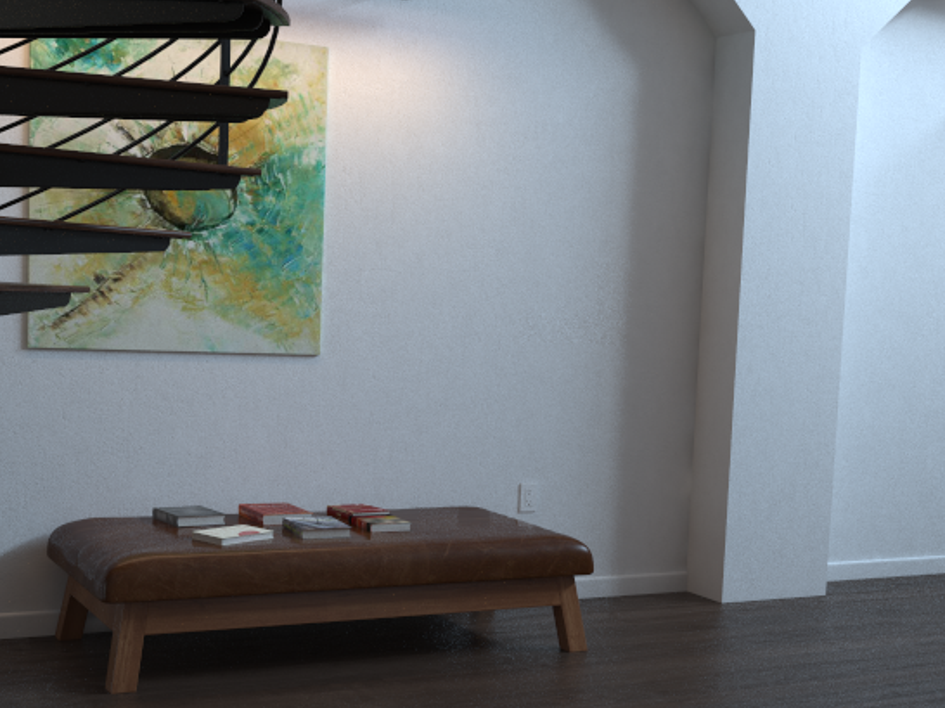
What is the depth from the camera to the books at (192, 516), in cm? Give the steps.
Edges: (152, 517), (223, 516)
Actual size across the line of sight ≈ 26.3 cm
Size in pixels = √((223 - 152)² + (517 - 516)²) = 71 px
Focal length ≈ 1530 px
Distance from the camera = focal length · actual size / size in pixels = 1530 · 26.3 / 71 = 566.7 cm
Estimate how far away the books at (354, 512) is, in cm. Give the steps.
Edges: (329, 515), (389, 511)
Actual size across the line of sight ≈ 23.6 cm
Size in pixels = √((389 - 329)² + (515 - 511)²) = 60 px
Distance from the camera = focal length · actual size / size in pixels = 1530 · 23.6 / 60 = 601.8 cm
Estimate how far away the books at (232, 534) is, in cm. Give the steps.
Edges: (191, 539), (273, 531)
Actual size across the line of sight ≈ 28.4 cm
Size in pixels = √((273 - 191)² + (539 - 531)²) = 82 px
Distance from the camera = focal length · actual size / size in pixels = 1530 · 28.4 / 82 = 529.9 cm
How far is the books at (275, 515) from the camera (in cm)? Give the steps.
Edges: (238, 514), (311, 513)
Actual size across the line of sight ≈ 27.7 cm
Size in pixels = √((311 - 238)² + (514 - 513)²) = 73 px
Distance from the camera = focal length · actual size / size in pixels = 1530 · 27.7 / 73 = 580.6 cm
